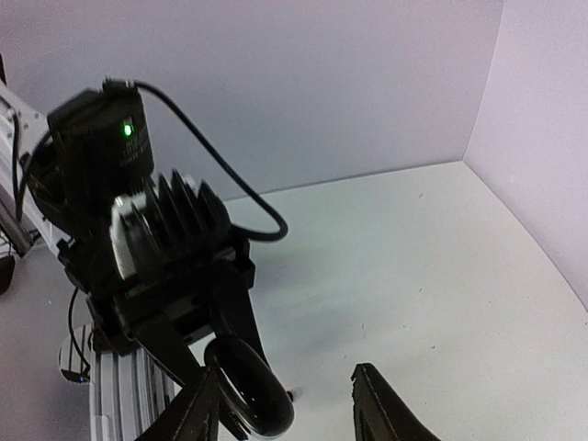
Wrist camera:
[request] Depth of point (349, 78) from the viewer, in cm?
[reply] Close to 50.6 cm.
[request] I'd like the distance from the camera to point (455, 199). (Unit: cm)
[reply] It's 61.0 cm away.
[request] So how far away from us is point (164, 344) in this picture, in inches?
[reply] Somewhere near 5.5 in.
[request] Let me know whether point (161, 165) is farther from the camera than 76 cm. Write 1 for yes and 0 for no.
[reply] 0
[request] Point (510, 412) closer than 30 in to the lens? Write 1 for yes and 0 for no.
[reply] 1
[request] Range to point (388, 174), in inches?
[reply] About 26.5 in from the camera.
